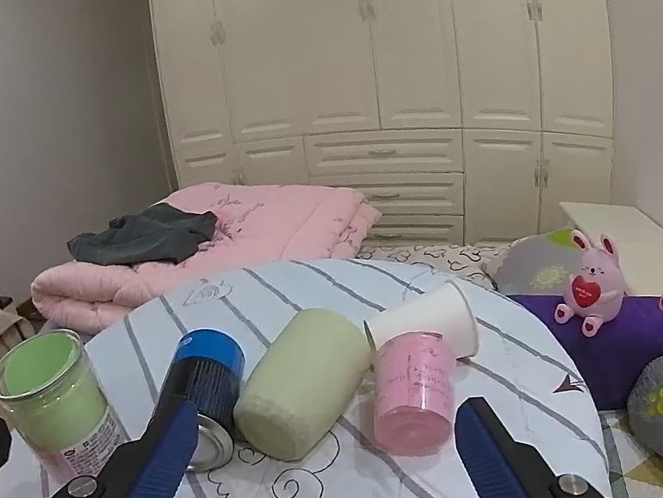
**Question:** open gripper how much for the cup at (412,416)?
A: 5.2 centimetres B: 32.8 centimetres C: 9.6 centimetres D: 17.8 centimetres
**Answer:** A

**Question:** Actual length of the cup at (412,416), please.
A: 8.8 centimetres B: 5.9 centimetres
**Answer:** A

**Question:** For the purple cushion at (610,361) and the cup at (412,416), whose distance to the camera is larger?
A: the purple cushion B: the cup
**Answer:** A

